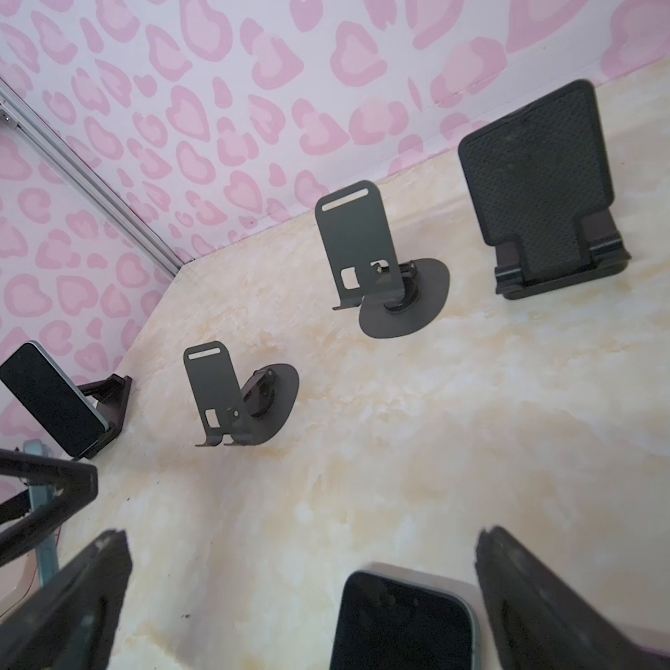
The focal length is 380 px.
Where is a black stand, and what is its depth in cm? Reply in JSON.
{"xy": [244, 412], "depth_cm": 30.2}
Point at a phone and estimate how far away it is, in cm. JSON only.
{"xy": [43, 389], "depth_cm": 48.1}
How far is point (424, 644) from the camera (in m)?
0.175
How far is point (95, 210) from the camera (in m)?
0.752
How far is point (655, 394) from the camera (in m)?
0.184
